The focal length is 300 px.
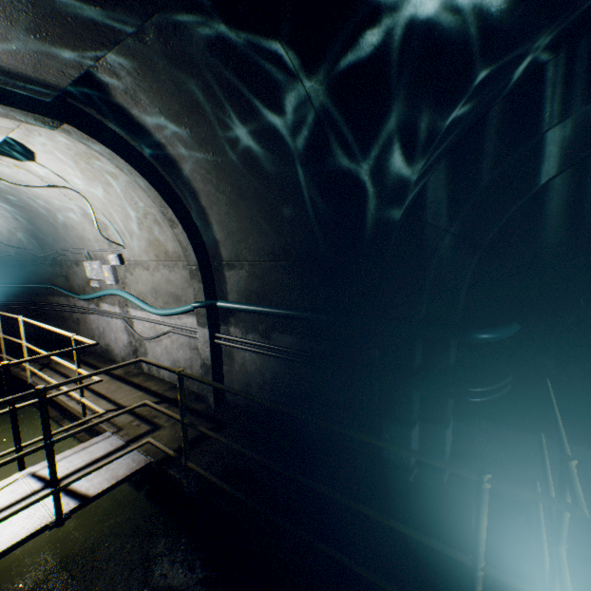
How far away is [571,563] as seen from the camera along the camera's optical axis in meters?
2.77

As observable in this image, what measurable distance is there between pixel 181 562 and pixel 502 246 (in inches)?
181

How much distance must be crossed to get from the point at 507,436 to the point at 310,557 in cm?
215

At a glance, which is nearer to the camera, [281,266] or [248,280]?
[281,266]

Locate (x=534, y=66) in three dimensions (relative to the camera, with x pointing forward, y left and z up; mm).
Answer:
(2110, -1652, 1581)

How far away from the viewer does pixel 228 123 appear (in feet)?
8.84

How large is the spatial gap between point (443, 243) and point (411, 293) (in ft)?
1.70

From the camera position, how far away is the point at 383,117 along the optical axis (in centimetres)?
219

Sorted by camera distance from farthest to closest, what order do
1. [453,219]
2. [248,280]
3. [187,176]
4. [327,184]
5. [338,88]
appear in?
1. [248,280]
2. [187,176]
3. [327,184]
4. [453,219]
5. [338,88]

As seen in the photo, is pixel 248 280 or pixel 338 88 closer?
pixel 338 88

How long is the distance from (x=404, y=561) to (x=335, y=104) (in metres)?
3.48

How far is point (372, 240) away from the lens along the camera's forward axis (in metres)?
2.93

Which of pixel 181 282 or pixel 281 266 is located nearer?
pixel 281 266

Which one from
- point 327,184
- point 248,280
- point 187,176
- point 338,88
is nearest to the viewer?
point 338,88

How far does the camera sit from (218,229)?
13.1ft

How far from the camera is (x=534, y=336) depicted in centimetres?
277

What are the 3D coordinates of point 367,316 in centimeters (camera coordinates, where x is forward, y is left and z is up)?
(309, -73, -22)

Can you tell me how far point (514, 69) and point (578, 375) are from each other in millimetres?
2470

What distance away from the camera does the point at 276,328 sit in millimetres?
3981

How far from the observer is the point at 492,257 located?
9.42 ft

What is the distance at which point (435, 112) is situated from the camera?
204cm

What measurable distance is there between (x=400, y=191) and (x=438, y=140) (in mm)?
450

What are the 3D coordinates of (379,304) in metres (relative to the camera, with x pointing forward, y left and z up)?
(3.12, -0.86, -0.09)
